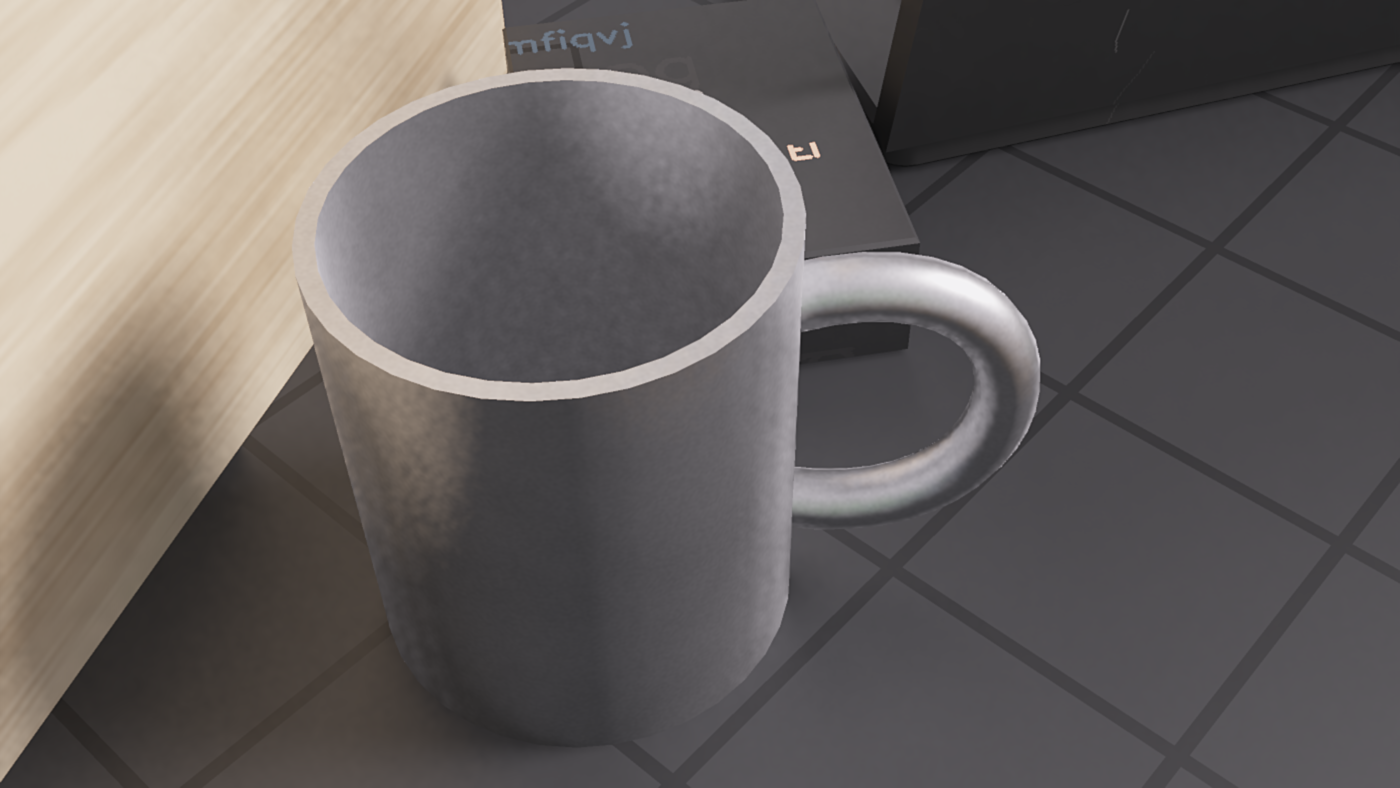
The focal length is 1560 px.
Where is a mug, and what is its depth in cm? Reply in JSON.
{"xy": [635, 479], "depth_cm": 20.4}
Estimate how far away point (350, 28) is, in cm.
29.8
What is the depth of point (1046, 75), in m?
0.333
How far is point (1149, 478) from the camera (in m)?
0.284
